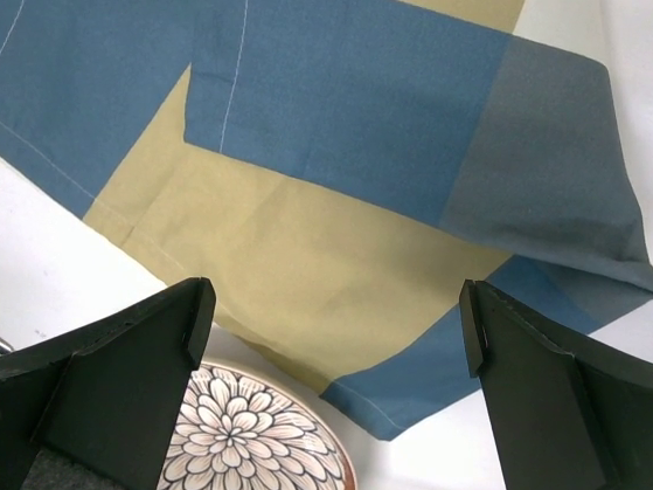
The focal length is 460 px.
**point x=397, y=208 further from lens than point x=570, y=20
True or false?**
True

**Q: distance between point x=63, y=391 and point x=146, y=476 (centimeters)? Digits only.**
4.4

**Give the depth of point x=198, y=112 relative to the camera. I need it in centimeters. Digits only.**
24.4

**the depth at point x=289, y=74 (centimeters)? Digits only.**
22.6

